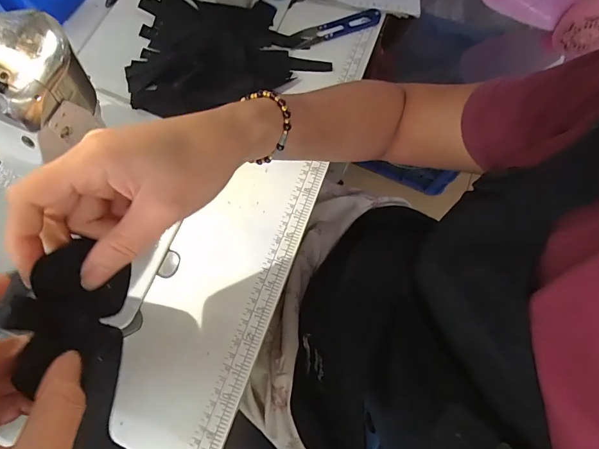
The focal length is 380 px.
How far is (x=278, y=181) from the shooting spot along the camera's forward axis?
39.1 cm

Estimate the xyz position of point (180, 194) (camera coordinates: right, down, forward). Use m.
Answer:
(-0.060, -0.015, 0.186)

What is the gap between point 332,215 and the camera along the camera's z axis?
0.543 m

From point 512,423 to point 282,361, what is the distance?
0.315 metres

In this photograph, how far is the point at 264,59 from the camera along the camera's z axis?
0.414m

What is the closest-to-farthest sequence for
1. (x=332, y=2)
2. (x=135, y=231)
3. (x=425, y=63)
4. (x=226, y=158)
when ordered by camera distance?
(x=135, y=231) → (x=226, y=158) → (x=332, y=2) → (x=425, y=63)

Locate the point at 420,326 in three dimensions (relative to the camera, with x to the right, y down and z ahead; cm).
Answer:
(8.7, 7.4, 28.3)

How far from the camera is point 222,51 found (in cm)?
38.6

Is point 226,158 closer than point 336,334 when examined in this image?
Yes

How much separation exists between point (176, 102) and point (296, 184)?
15.1 centimetres

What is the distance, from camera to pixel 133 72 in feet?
1.285

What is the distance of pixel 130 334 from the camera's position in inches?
13.12

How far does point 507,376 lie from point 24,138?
0.294 m

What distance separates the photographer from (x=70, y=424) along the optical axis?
0.151 meters

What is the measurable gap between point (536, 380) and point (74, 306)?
230 millimetres

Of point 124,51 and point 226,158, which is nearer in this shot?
point 226,158

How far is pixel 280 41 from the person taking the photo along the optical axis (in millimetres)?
432

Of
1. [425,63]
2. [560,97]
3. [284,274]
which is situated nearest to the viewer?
[560,97]

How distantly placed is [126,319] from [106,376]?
0.150 metres

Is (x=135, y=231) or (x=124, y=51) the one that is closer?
(x=135, y=231)

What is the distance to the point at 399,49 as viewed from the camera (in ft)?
2.336

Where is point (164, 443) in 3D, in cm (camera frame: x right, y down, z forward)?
(-11.2, 18.0, 31.1)

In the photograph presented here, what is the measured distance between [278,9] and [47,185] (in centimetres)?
39.3
